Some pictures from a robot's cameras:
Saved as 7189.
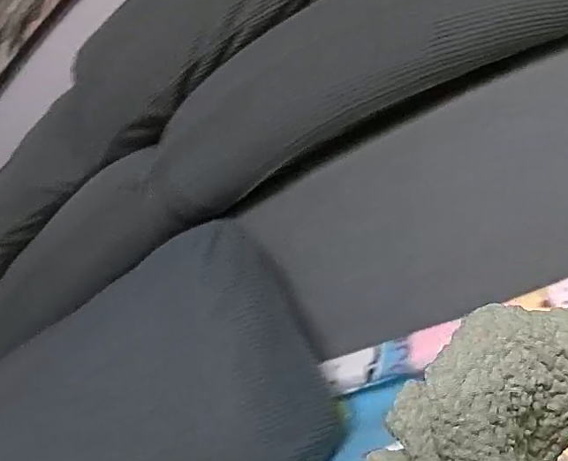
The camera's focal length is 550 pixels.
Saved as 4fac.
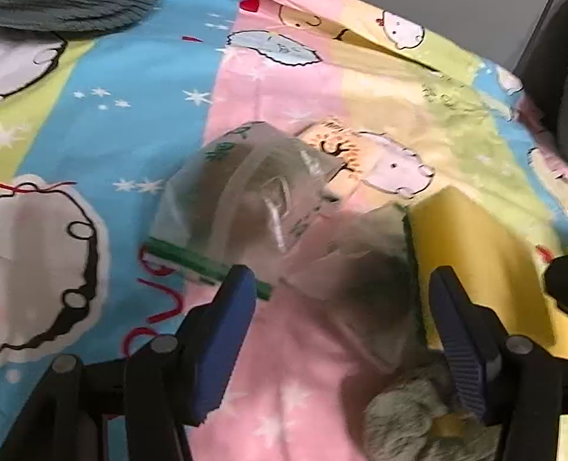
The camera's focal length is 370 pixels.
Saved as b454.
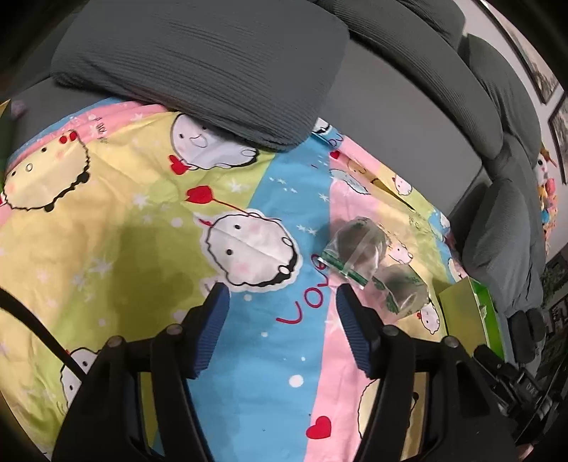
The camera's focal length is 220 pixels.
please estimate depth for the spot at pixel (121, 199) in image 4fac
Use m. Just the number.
0.194
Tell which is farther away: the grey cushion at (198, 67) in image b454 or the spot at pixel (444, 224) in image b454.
spot at pixel (444, 224) in image b454
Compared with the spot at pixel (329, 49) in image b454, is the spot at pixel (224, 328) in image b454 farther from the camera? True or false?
false
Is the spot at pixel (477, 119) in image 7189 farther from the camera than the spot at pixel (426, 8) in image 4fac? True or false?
true
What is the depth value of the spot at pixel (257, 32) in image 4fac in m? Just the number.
0.369
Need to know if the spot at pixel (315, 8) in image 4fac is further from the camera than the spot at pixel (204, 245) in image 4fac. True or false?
true
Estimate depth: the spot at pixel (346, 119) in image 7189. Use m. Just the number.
0.669
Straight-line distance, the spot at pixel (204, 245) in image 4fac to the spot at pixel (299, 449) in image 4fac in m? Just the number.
0.104
